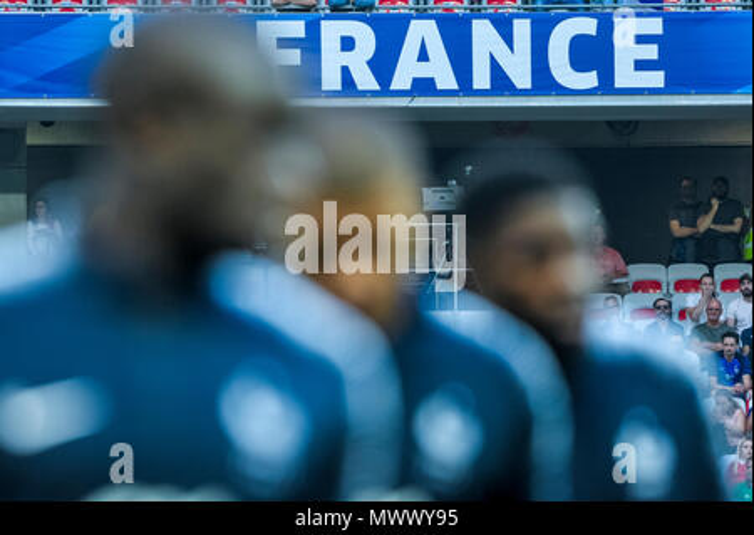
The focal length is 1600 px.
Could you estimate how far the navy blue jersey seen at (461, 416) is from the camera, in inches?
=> 80.6in
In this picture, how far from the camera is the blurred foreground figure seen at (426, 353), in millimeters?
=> 1975mm
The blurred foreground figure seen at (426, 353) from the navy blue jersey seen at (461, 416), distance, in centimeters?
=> 12.1cm
